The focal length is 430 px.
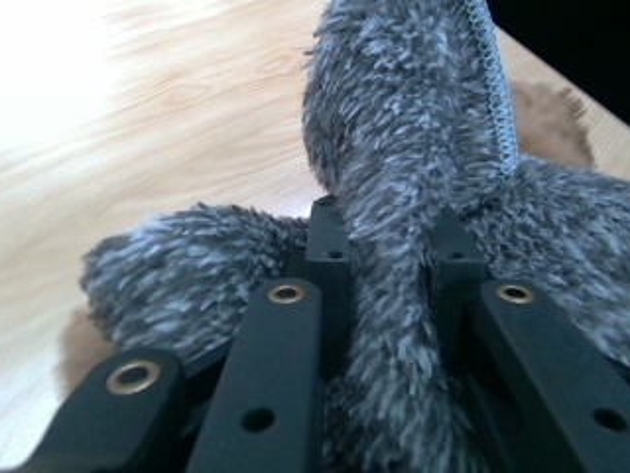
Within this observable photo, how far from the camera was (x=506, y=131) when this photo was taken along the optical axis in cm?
12.1

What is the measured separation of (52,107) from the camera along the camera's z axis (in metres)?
0.253

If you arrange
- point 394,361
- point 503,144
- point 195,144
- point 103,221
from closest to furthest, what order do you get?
1. point 394,361
2. point 503,144
3. point 103,221
4. point 195,144

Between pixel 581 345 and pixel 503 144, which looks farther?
pixel 503 144

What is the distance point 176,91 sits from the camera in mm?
282

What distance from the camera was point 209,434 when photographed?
50 millimetres

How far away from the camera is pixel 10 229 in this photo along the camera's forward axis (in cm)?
21.1

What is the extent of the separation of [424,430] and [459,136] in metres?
0.080

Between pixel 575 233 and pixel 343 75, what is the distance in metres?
0.069

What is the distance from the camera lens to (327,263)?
0.084 meters

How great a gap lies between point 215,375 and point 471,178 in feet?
0.276

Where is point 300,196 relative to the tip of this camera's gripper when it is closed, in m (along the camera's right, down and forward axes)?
(-0.022, -0.020, 0.153)

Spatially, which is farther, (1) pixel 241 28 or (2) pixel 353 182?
(1) pixel 241 28

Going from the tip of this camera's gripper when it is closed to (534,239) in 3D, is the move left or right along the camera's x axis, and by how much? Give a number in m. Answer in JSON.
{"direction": "right", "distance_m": 0.041}

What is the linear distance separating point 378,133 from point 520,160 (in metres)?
0.056

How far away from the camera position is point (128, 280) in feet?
0.337

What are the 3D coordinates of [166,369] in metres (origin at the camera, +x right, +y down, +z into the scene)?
(-0.021, 0.019, 0.064)

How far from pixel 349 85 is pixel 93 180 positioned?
180 mm

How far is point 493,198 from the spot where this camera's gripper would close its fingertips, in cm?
3.8

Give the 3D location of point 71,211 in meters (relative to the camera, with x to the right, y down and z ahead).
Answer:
(-0.120, -0.012, 0.222)

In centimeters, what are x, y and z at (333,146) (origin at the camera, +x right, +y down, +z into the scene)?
(0.5, -2.3, 11.2)

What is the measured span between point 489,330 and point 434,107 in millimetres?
56

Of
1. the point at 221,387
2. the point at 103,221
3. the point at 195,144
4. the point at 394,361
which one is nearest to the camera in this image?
the point at 221,387

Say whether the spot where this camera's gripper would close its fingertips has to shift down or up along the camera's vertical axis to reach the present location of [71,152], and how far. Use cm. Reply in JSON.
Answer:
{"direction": "up", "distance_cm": 4.1}

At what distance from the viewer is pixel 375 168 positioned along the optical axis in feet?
0.324

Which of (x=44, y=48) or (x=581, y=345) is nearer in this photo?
(x=581, y=345)

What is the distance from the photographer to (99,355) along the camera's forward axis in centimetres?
19.0
